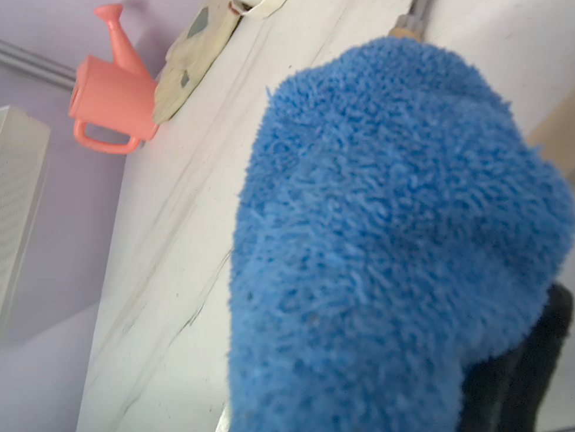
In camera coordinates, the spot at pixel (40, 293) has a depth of 72 cm.
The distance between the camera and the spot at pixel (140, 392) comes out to 48 cm.
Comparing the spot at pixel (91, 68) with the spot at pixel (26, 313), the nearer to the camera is the spot at pixel (91, 68).
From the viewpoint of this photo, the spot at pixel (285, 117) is 9 cm away.
